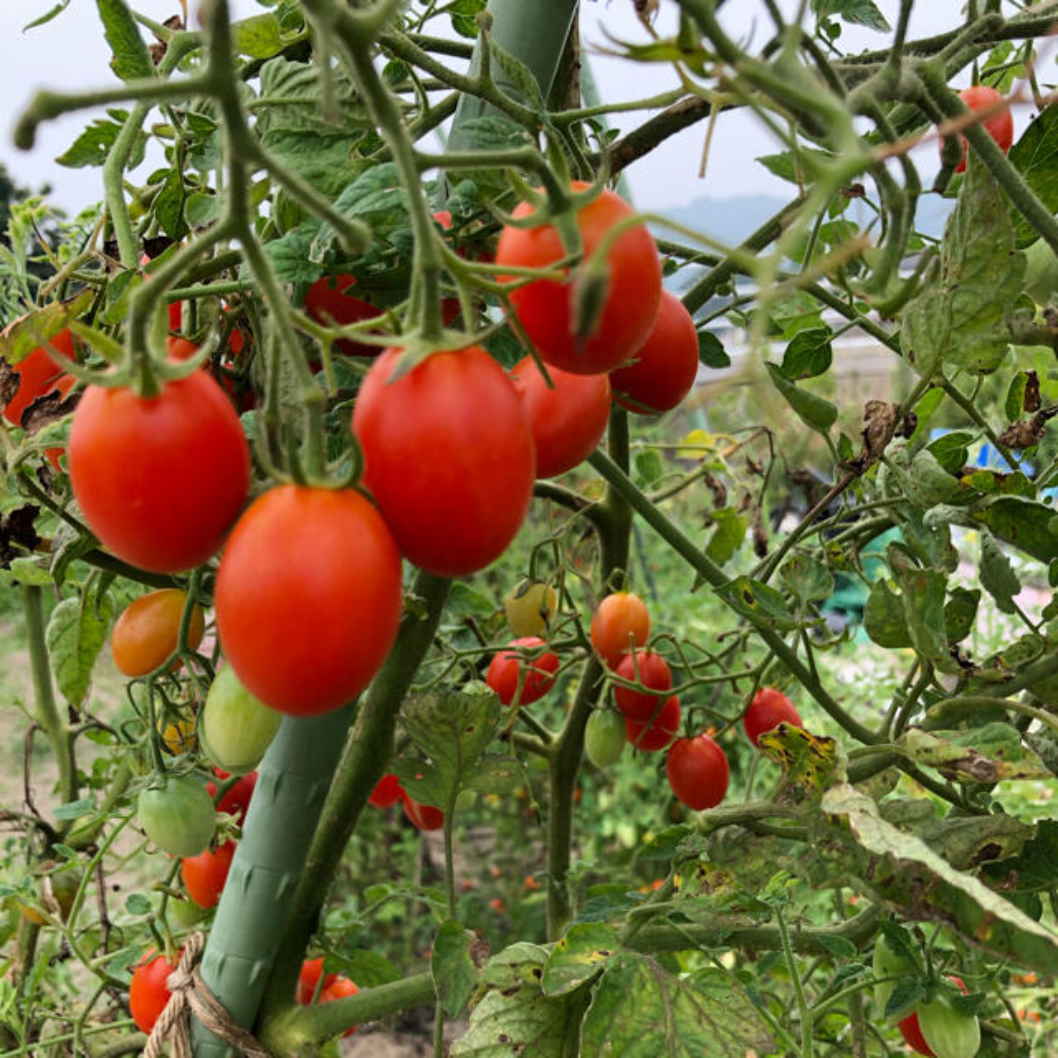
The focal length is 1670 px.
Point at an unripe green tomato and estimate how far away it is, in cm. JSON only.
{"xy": [235, 724], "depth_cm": 48.0}
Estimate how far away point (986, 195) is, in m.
0.429
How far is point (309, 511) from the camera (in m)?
0.338
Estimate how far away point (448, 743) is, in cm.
57.2
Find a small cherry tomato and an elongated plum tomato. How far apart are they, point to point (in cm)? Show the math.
Small cherry tomato: at (159, 471), depth ≈ 34.3 cm
Elongated plum tomato: at (447, 457), depth ≈ 34.3 cm
Offset across the image ≈ 5.9 cm
Depth offset = 34.3 - 34.3 = 0.0 cm
Total distance = sqrt(offset across the image^2 + depth offset^2) = sqrt(5.9^2 + 0.0^2) = 5.9 cm
